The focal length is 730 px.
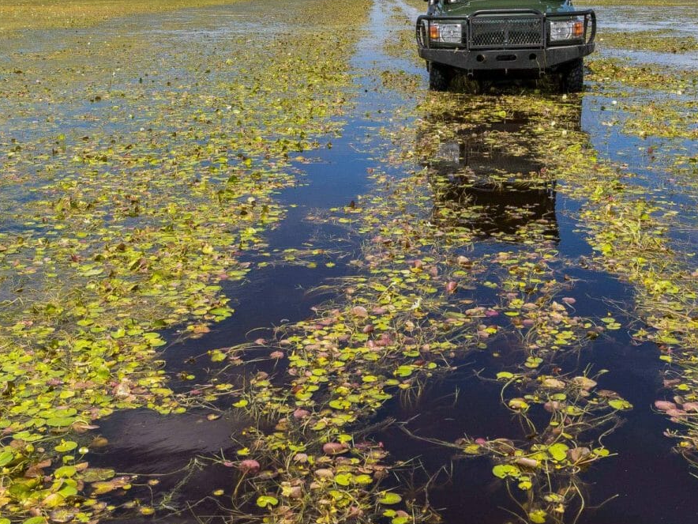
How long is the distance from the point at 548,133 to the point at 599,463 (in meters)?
9.16

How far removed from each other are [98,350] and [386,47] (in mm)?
23839

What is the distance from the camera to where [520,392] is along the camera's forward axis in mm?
4468

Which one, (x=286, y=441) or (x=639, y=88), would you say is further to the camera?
(x=639, y=88)

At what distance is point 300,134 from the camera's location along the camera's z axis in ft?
41.0

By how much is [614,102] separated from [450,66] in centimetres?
361

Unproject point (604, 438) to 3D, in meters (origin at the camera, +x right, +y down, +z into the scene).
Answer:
(1.41, 0.96, 3.99)

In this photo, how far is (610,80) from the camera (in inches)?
719

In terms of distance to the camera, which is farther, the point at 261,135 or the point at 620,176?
the point at 261,135

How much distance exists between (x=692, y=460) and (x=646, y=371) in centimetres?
92

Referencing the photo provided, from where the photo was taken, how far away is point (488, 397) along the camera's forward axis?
4.44m

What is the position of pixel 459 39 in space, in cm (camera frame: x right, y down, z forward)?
(211, -421, 1350)

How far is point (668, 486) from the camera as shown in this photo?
11.8ft

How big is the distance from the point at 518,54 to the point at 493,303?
8.92m

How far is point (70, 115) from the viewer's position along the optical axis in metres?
14.5

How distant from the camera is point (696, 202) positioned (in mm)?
8162

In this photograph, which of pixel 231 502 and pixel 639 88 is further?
pixel 639 88

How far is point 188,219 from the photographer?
26.5ft

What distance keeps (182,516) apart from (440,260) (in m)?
3.77

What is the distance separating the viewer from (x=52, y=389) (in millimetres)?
4748

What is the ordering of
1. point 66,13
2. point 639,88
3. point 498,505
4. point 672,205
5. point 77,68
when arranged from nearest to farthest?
point 498,505, point 672,205, point 639,88, point 77,68, point 66,13

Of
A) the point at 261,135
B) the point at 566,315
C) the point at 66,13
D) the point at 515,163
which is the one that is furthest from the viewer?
the point at 66,13

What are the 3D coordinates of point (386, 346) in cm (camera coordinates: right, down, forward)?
(27, 58, 510)
